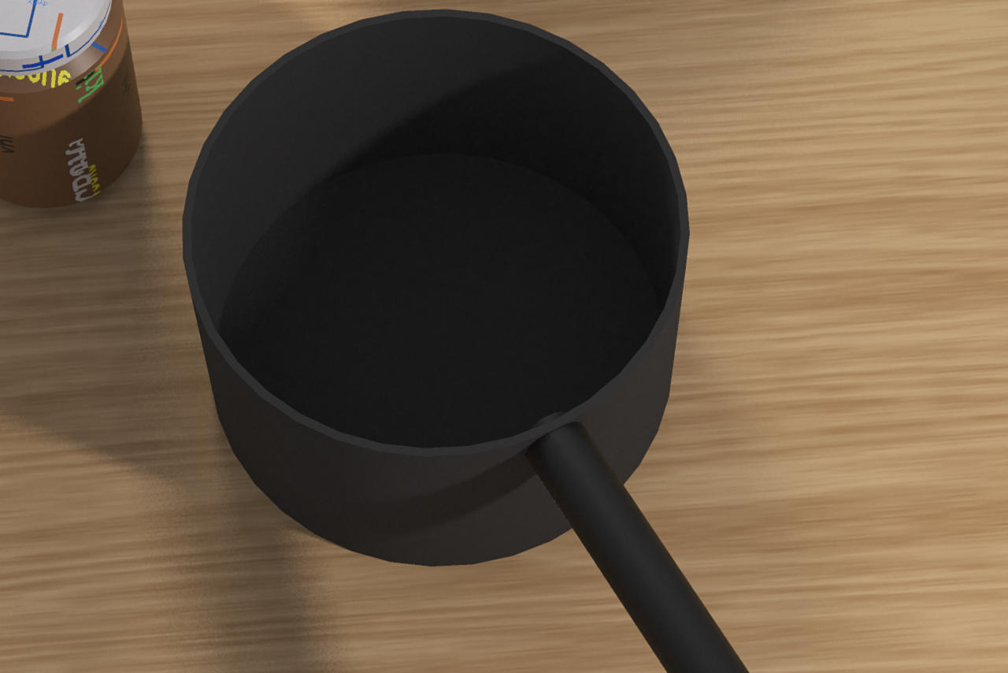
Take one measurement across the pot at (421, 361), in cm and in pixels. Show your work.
Actual span ≈ 16.1 cm
Edges: (212, 389), (677, 328)
Span in pixels = sqrt((677 - 212)^2 + (389 - 328)^2) = 469 px
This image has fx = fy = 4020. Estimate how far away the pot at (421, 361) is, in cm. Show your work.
Depth = focal length * actual span / span in pixels = 4020 * 16.1 / 469 = 138.0 cm
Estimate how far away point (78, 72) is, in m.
1.38
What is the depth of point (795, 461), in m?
1.41
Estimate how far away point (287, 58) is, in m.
1.37
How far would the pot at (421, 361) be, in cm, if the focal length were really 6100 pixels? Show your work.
Depth = focal length * actual span / span in pixels = 6100 * 16.1 / 469 = 209.4 cm
